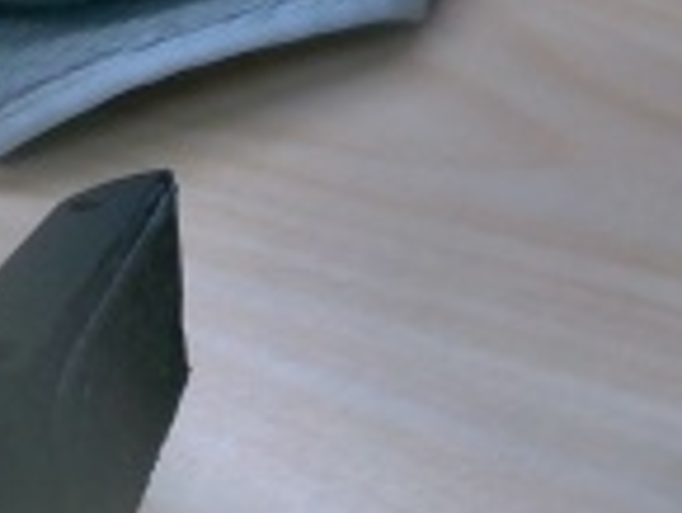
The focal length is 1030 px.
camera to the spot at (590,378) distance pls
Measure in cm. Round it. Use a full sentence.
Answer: The distance between the lens and the spot at (590,378) is 15 centimetres.
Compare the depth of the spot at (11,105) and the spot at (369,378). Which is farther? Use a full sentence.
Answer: Of the spot at (11,105) and the spot at (369,378), the more distant from the viewpoint is the spot at (11,105).
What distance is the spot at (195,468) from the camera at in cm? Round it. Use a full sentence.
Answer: The scene depth at the spot at (195,468) is 15 centimetres.
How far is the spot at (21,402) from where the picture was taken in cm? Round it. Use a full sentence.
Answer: The photo places the spot at (21,402) at a depth of 7 centimetres.
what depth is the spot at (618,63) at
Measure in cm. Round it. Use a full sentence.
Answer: Seen from the camera, the spot at (618,63) lies at a depth of 18 centimetres.
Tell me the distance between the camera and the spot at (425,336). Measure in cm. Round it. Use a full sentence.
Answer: In camera coordinates, the spot at (425,336) has a depth of 16 centimetres.
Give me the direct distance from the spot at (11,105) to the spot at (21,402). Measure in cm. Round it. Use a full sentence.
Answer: As the crow flies, the spot at (11,105) to the spot at (21,402) is 13 centimetres.
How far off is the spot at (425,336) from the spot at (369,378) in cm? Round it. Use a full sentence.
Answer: The spot at (369,378) and the spot at (425,336) are 1 centimetre apart.
